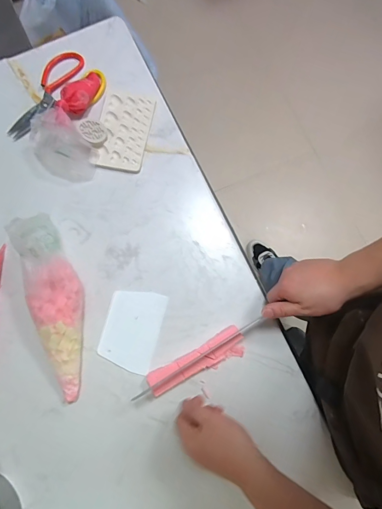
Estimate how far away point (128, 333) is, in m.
0.58
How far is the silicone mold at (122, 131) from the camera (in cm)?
63.0
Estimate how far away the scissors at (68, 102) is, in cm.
64.1
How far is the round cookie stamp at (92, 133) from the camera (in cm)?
61.5
